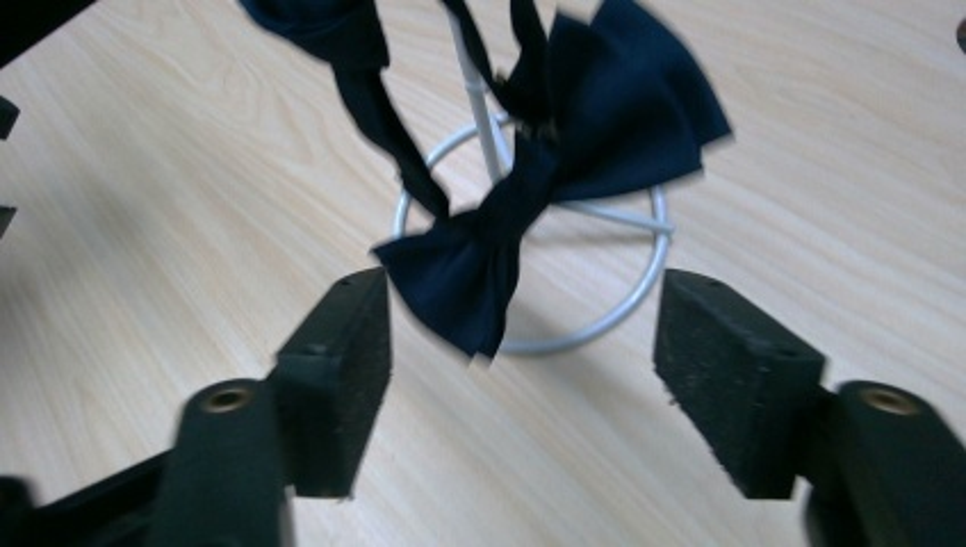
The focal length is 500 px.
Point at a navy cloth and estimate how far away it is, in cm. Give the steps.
Location: (632, 119)
Endpoints: (437, 331), (673, 36)
Apparent size = √((673 − 437)² + (331 − 36)²) = 378 px
True size ≈ 10.8 cm
Depth = focal length × true size / apparent size = 500 × 10.8 / 378 = 14.3 cm
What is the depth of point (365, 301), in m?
0.084
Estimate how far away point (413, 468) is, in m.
0.210
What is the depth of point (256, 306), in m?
0.258
